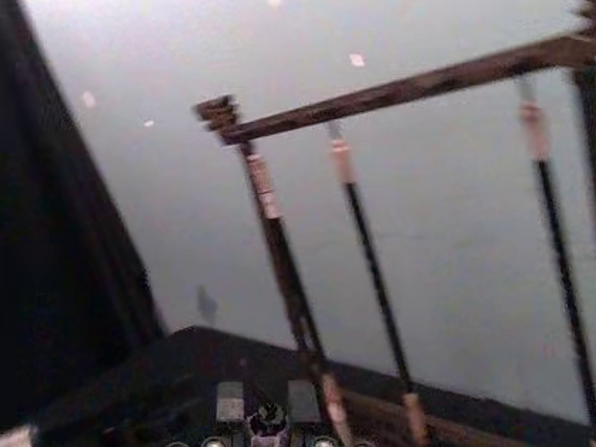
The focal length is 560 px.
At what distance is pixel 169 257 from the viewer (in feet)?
3.268

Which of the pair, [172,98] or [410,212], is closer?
[410,212]

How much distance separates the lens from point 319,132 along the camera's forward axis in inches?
23.90

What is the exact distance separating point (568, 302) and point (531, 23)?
22.7 centimetres

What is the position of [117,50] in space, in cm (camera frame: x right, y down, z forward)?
(-27.8, -26.7, 83.4)

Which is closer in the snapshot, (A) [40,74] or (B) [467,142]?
(B) [467,142]

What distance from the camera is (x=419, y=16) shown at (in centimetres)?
47.4

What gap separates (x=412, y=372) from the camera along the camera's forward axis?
65.7 centimetres

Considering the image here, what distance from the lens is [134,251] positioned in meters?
1.093

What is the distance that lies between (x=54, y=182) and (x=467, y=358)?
2.674 feet

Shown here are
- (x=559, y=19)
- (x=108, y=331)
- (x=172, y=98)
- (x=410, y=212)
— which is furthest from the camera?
(x=108, y=331)

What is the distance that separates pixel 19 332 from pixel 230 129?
2.533 feet

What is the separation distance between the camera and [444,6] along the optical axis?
45.6cm

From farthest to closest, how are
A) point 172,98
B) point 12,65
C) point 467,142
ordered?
1. point 12,65
2. point 172,98
3. point 467,142

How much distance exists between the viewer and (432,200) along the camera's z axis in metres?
0.542

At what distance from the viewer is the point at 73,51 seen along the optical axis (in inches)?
37.04

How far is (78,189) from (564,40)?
95.7cm

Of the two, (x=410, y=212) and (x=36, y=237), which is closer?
(x=410, y=212)

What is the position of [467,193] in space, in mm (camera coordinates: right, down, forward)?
(149, -26, 512)

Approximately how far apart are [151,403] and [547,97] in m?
0.407

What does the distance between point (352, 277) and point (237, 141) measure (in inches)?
11.21

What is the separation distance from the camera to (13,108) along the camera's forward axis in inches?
39.22

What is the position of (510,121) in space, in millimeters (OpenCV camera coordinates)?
(166, -81, 457)
